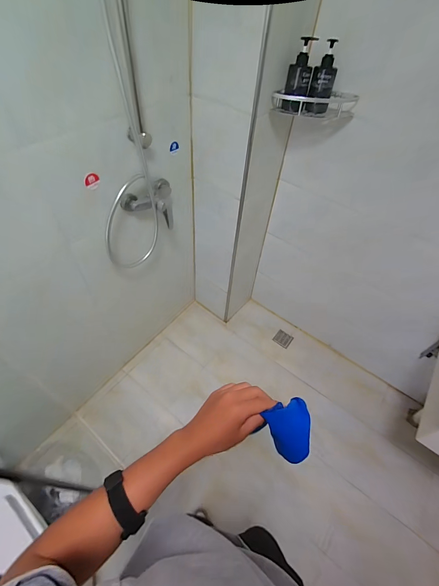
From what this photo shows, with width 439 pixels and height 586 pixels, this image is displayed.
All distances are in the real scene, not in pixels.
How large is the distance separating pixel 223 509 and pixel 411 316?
1.361 metres

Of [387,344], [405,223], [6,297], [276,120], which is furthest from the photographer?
[387,344]

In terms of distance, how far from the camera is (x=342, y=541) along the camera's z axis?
1.192 m

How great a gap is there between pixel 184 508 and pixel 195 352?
0.749 meters

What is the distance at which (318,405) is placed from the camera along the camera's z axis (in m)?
1.524

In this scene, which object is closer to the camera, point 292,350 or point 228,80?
point 228,80

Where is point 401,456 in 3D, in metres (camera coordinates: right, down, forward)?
(0.932, 0.836, 1.394)

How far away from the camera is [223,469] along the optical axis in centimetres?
124.0

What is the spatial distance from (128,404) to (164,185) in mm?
1107

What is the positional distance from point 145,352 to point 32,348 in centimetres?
69.7

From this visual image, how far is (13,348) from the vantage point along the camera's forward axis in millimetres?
864

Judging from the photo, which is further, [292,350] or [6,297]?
[292,350]

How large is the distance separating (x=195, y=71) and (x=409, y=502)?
2.052m

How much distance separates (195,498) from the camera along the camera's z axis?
1.183 meters

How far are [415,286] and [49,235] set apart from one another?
5.497ft

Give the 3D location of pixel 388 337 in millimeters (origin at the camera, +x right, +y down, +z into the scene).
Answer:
(1015, 266, 1635)

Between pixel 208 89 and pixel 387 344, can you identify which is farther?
pixel 387 344

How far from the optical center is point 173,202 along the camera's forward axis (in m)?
1.173

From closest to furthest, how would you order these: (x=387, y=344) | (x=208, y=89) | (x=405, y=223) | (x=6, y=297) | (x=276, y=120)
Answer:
(x=6, y=297), (x=208, y=89), (x=276, y=120), (x=405, y=223), (x=387, y=344)

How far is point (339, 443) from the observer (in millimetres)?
1451

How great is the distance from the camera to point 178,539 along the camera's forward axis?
325 mm

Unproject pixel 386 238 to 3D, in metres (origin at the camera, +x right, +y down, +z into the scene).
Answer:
(0.891, -0.290, 1.453)

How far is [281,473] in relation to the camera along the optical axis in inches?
52.90
